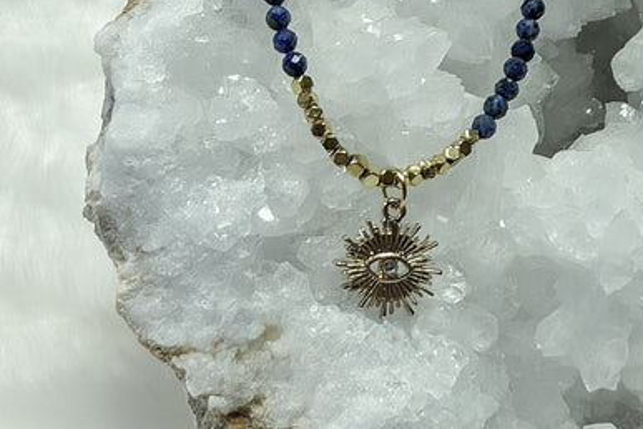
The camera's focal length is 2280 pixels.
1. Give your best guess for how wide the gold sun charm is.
Roughly 1.5 centimeters.
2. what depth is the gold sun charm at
Looks like 36.7 centimeters.
